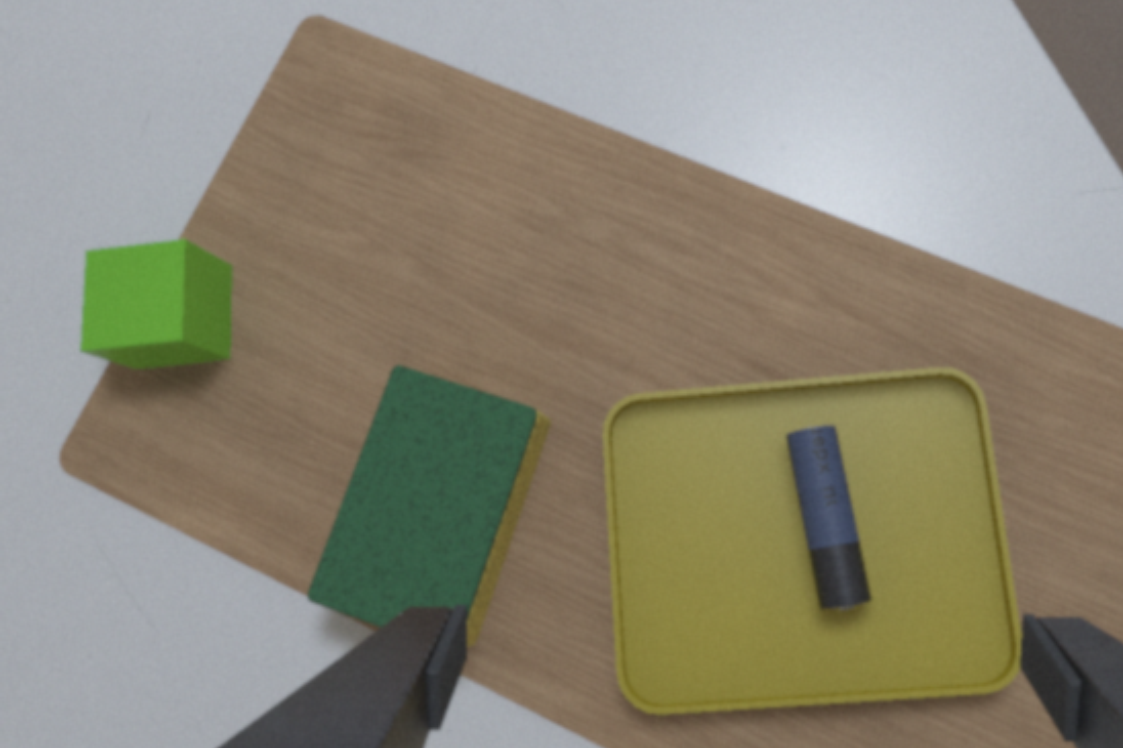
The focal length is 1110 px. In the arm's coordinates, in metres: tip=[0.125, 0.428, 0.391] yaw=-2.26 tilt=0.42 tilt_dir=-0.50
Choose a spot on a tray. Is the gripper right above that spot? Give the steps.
Tray: pixel (746, 554)
Going straight down, the gripper lands at: (759, 587)
Gap right in the picture ≈ -0.004 m
Gap up in the picture ≈ 0.013 m
Picture right, in the arm's axes = (cos(yaw), sin(yaw)) = (cos(-2.26), sin(-2.26)) = (-0.636, -0.772)
Picture up, in the arm's axes = (-sin(yaw), cos(yaw)) = (0.772, -0.636)
Move = gap right * picture right + gap up * picture up = -0.004 * (-0.636, -0.772) + 0.013 * (0.772, -0.636) = (0.013, -0.005) m
New position = tip + move = (0.125, 0.428) + (0.013, -0.005) = (0.138, 0.423) m
Distance to move = sqrt(0.013^2 + (-0.005)^2) = 0.014 m
Lined up (within 0.02 m)? 0.014 < 0.02, so yes
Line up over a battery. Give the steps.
Battery: pixel (828, 517)
Going straight down, the gripper lands at: (759, 587)
Gap right in the picture ≈ 0.028 m
Gap up in the picture ≈ 0.027 m
Picture right, in the arm's axes = (cos(yaw), sin(yaw)) = (cos(-2.26), sin(-2.26)) = (-0.636, -0.772)
Picture up, in the arm's axes = (-sin(yaw), cos(yaw)) = (0.772, -0.636)
Move = gap right * picture right + gap up * picture up = 0.028 * (-0.636, -0.772) + 0.027 * (0.772, -0.636) = (0.003, -0.039) m
New position = tip + move = (0.125, 0.428) + (0.003, -0.039) = (0.128, 0.389) m
Distance to move = sqrt(0.003^2 + (-0.039)^2) = 0.039 m
Lined up already (within 0.02 m)? 0.039 >= 0.02, so no
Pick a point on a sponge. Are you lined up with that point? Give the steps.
Sponge: pixel (431, 501)
Going straight down, the gripper lands at: (759, 587)
Gap right in the picture ≈ -0.129 m
Gap up in the picture ≈ 0.032 m
Picture right, in the arm's axes = (cos(yaw), sin(yaw)) = (cos(-2.26), sin(-2.26)) = (-0.636, -0.772)
Picture up, in the arm's axes = (-sin(yaw), cos(yaw)) = (0.772, -0.636)
Move = gap right * picture right + gap up * picture up = -0.129 * (-0.636, -0.772) + 0.032 * (0.772, -0.636) = (0.107, 0.079) m
New position = tip + move = (0.125, 0.428) + (0.107, 0.079) = (0.232, 0.507) m
Distance to move = sqrt(0.107^2 + 0.079^2) = 0.133 m
Lined up (within 0.02 m)? 0.133 >= 0.02, so no
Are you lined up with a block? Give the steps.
Block: pixel (156, 304)
Going straight down, the gripper lands at: (759, 587)
Gap right in the picture ≈ -0.251 m
Gap up in the picture ≈ 0.112 m
Picture right, in the arm's axes = (cos(yaw), sin(yaw)) = (cos(-2.26), sin(-2.26)) = (-0.636, -0.772)
Picture up, in the arm's axes = (-sin(yaw), cos(yaw)) = (0.772, -0.636)
Move = gap right * picture right + gap up * picture up = -0.251 * (-0.636, -0.772) + 0.112 * (0.772, -0.636) = (0.246, 0.123) m
New position = tip + move = (0.125, 0.428) + (0.246, 0.123) = (0.371, 0.551) m
Distance to move = sqrt(0.246^2 + 0.123^2) = 0.275 m
Lined up (within 0.02 m)? 0.275 >= 0.02, so no
